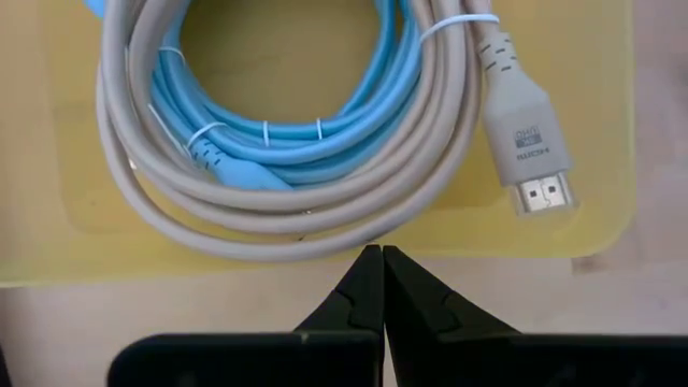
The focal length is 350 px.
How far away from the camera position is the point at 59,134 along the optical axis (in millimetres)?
167

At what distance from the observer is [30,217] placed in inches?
6.89

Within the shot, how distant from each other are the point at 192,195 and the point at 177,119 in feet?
0.107

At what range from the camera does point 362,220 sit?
0.118 meters

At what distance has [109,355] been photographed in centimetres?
17.9

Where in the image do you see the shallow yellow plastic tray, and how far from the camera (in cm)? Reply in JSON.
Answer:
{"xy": [613, 128], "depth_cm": 14.9}

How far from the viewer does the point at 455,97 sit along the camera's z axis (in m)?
0.115

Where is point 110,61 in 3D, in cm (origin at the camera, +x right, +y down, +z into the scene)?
(-8.2, -4.7, 12.0)

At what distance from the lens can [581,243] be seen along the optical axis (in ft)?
0.505

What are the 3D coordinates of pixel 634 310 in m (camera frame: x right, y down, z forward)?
(0.129, 0.051, 0.154)

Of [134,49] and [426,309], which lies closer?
[426,309]

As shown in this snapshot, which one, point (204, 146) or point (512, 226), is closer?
point (204, 146)

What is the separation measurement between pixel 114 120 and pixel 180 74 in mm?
31

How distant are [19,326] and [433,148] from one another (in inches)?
8.95

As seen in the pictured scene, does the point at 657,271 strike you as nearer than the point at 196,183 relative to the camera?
No

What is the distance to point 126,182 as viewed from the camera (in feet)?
0.418

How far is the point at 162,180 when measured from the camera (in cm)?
12.1

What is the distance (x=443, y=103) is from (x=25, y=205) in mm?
207
